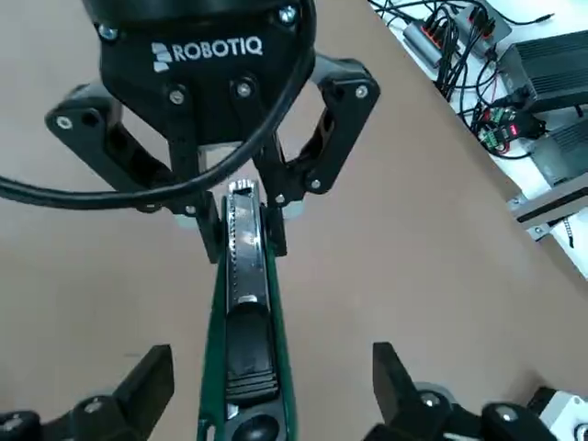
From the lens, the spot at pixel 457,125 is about 0.638m away.
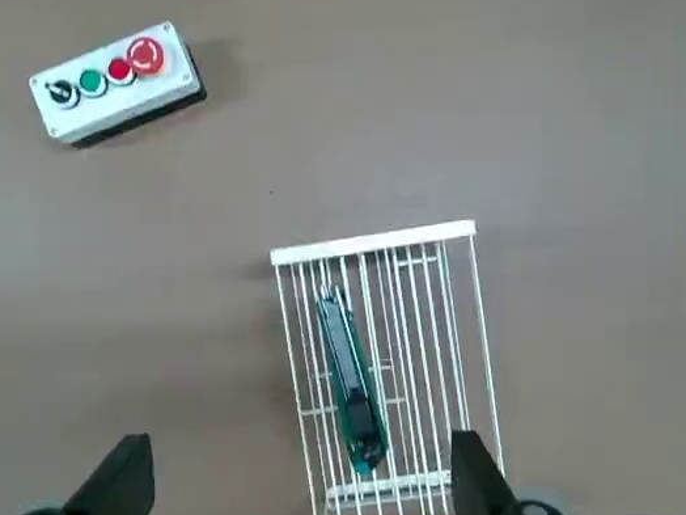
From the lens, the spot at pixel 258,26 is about 0.597m away.
